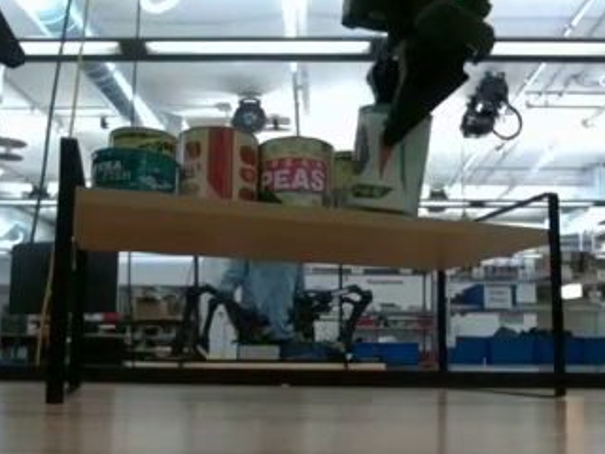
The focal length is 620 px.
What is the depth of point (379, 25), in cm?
53.8
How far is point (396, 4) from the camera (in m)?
0.497
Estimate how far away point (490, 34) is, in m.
0.441
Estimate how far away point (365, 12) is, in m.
0.513
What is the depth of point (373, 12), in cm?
51.0
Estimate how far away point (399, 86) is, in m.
0.483
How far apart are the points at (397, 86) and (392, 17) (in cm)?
7.6
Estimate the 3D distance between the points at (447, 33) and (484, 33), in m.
0.028
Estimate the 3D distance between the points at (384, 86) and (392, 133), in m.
0.090
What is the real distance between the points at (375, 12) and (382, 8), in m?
0.014
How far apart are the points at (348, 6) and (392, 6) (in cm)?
3.5
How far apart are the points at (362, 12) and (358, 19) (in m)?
0.018
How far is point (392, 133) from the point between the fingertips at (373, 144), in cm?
3.6
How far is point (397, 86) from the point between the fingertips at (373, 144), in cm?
6.0
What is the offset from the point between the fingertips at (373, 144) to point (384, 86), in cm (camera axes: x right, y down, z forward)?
1.4, -6.1, 3.3
